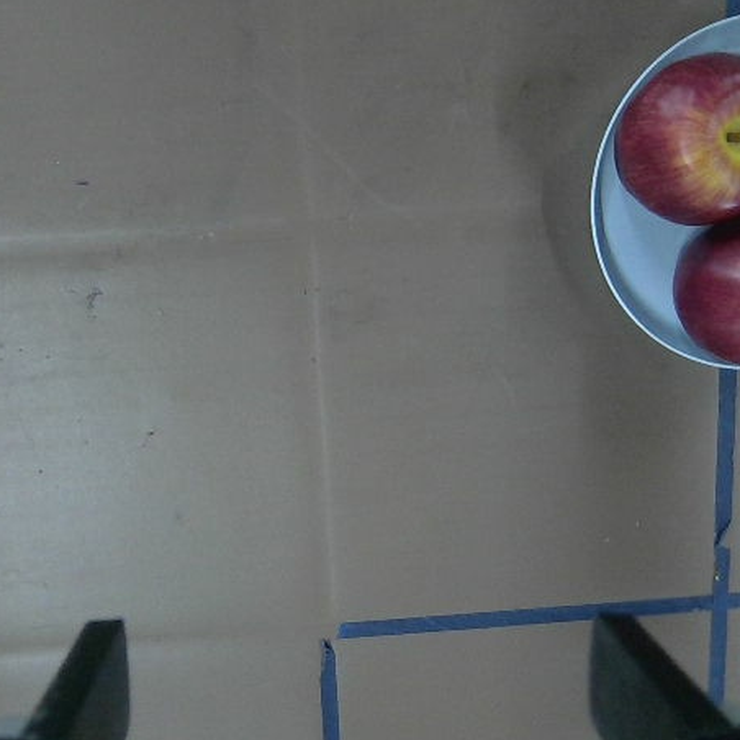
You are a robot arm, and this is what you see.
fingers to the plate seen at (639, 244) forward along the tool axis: 259 mm.
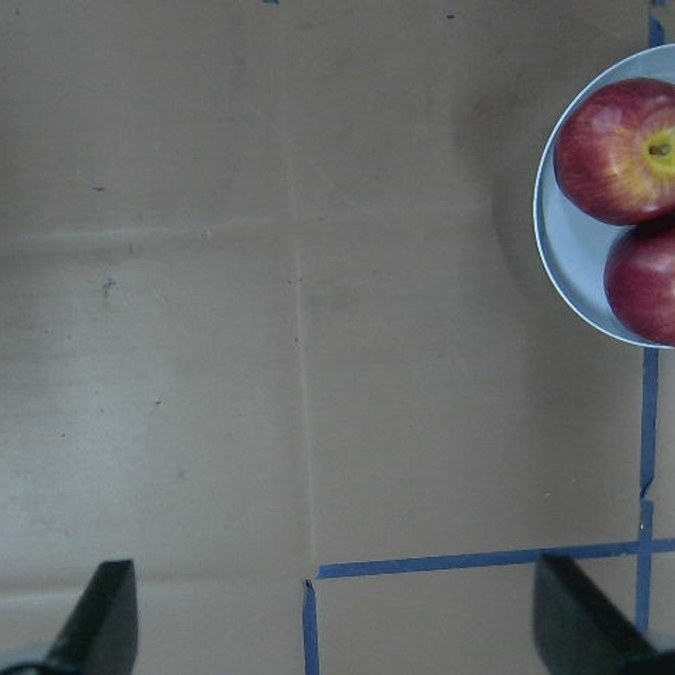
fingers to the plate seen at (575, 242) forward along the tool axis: 261 mm.
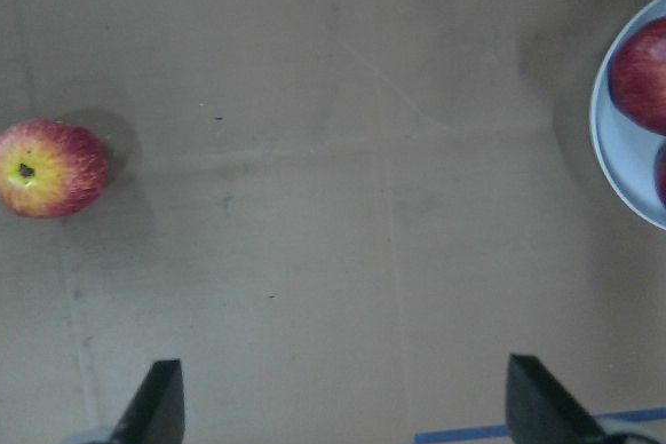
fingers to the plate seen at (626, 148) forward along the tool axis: 237 mm.
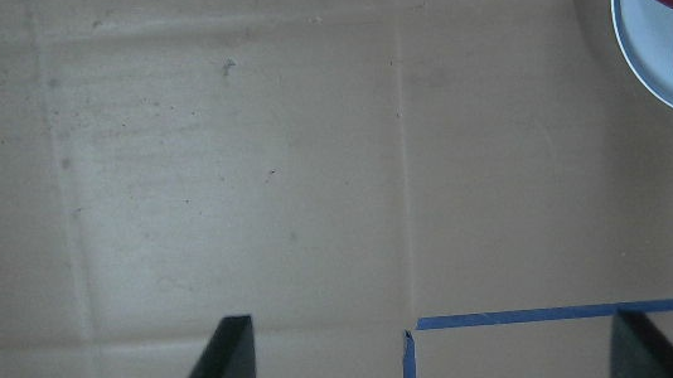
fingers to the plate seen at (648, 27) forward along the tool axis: 259 mm.
